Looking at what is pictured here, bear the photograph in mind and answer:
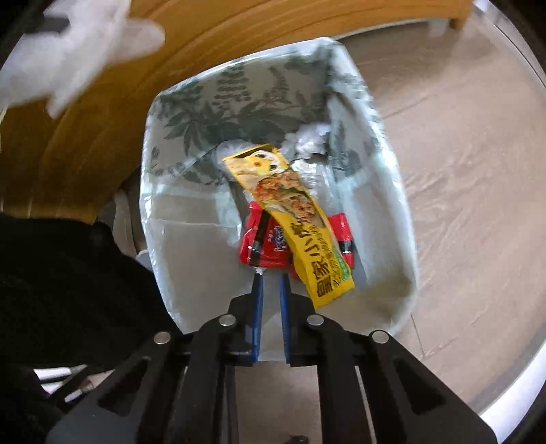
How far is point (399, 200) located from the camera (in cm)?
11.1

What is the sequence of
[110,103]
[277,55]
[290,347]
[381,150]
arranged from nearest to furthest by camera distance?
[290,347] < [381,150] < [277,55] < [110,103]

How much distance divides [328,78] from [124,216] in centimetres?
47.3

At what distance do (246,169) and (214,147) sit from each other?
70mm

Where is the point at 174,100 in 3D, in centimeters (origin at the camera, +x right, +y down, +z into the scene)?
(-10.3, -13.4, 17.9)

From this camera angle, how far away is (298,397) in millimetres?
299

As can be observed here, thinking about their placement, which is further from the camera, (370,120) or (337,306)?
(337,306)

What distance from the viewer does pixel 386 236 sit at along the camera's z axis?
13.8 cm

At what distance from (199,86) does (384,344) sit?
0.24 metres

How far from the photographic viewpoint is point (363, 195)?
0.17 metres

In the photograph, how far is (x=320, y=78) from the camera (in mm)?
164

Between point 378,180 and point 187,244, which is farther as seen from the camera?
point 187,244

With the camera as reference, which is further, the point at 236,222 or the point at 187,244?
the point at 236,222

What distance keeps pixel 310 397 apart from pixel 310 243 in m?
0.31

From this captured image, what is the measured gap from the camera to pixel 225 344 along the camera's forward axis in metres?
0.07

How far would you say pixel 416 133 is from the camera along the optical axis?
263mm

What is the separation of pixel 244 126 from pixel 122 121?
19.8 centimetres

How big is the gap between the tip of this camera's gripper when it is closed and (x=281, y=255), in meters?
0.14

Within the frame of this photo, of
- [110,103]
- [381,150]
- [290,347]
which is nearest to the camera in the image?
[290,347]

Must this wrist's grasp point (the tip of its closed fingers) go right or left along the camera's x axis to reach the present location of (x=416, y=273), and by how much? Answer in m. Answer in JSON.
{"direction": "right", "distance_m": 0.087}

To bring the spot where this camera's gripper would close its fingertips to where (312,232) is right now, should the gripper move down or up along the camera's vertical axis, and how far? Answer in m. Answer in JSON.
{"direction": "up", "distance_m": 0.031}

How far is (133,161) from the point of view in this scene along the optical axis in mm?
335

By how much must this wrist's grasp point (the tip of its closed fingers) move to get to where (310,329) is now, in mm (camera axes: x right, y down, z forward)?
(14, 3, -56)

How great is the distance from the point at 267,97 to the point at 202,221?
0.16 m

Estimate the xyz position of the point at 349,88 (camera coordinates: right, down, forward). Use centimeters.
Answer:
(5.7, -10.1, 12.3)

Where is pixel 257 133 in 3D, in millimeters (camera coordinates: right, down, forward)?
(-20, -129, 273)

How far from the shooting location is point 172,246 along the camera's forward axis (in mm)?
181
